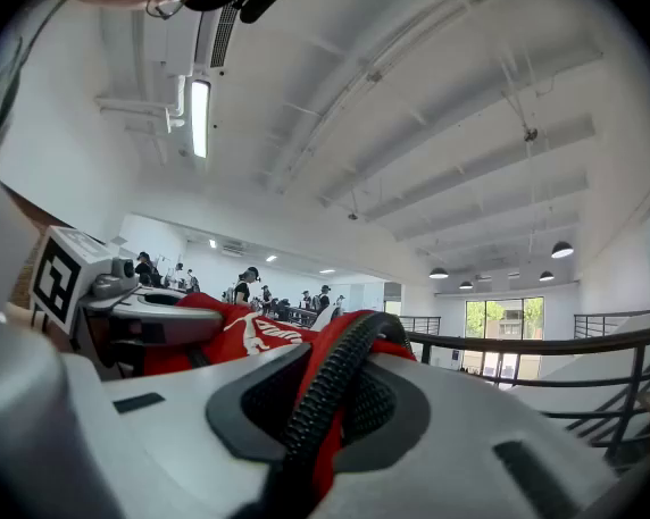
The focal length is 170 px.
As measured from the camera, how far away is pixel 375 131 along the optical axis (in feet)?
7.488

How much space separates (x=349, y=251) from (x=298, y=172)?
8.478ft

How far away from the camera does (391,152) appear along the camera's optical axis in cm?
258.3

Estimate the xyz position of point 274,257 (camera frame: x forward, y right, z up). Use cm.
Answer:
(712.0, -216.2, 10.0)

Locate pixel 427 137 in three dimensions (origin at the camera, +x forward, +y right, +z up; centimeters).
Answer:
(201.7, 153.6, 180.7)

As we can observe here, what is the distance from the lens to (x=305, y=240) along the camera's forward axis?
4.102m

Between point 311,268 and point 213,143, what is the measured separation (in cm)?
577.9

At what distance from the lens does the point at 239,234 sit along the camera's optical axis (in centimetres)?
332.6

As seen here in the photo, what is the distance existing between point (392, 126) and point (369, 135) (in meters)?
0.393

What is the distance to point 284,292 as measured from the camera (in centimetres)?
702.0

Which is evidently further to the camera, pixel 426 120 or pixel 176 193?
pixel 176 193

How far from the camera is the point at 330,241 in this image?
14.658ft

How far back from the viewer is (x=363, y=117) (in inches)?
82.03

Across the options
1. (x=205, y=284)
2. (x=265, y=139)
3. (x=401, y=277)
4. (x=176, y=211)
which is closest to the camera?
(x=265, y=139)

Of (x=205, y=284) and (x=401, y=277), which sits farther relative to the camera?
(x=205, y=284)

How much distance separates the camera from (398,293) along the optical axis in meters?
6.588

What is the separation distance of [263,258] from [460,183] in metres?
7.050

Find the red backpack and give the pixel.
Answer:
(253, 337)
